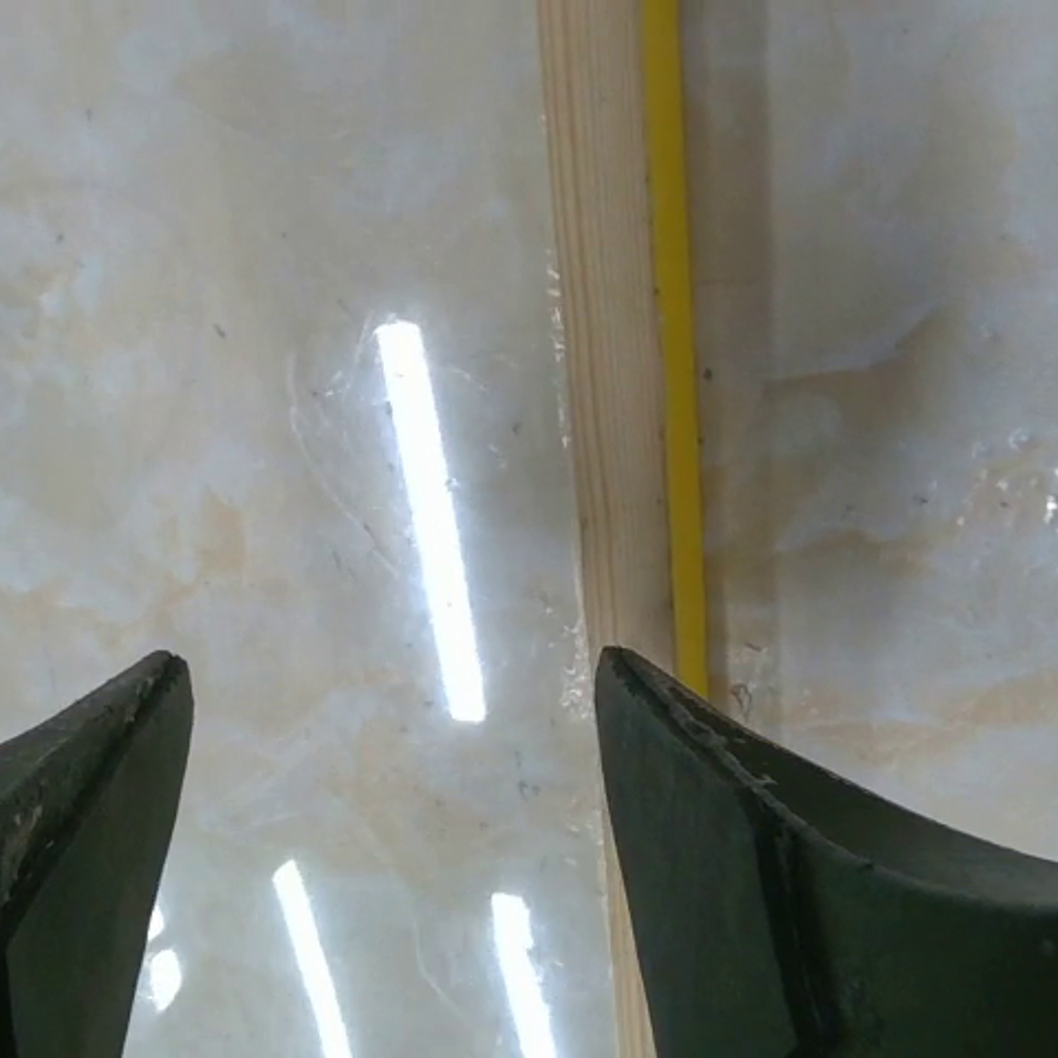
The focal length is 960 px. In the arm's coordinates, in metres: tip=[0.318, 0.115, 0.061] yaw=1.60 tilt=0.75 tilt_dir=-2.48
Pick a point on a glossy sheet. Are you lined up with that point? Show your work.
Glossy sheet: pixel (109, 254)
Spot straight below the gripper: (508, 581)
Gap right in the picture ~ -0.096 m
Gap up in the picture ~ 0.062 m
Picture right, in the arm's axes = (cos(yaw), sin(yaw)) = (cos(1.60), sin(1.60)) = (-0.029, 1.000)
Picture up, in the arm's axes = (-sin(yaw), cos(yaw)) = (-1.000, -0.029)
Move = gap right * picture right + gap up * picture up = -0.096 * (-0.029, 1.000) + 0.062 * (-1.000, -0.029) = (-0.059, -0.098) m
Target = tip + move = (0.318, 0.115) + (-0.059, -0.098) = (0.259, 0.017) m
Length of the move = sqrt((-0.059)**2 + (-0.098)**2) = 0.114 m
Lined up (within 0.02 m)? 0.114 >= 0.02, so no
